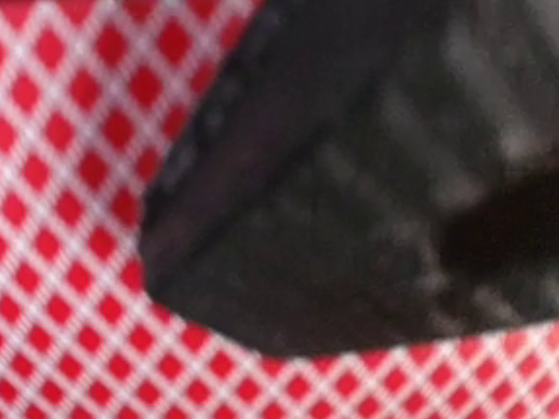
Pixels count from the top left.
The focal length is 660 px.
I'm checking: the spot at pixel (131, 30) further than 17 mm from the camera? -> Yes.
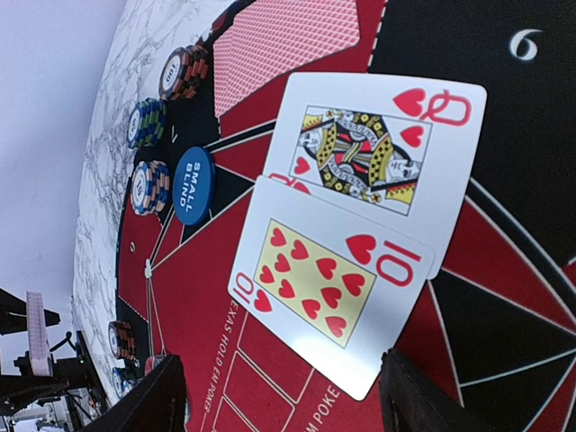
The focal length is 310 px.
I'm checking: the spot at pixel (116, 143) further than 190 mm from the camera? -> Yes.
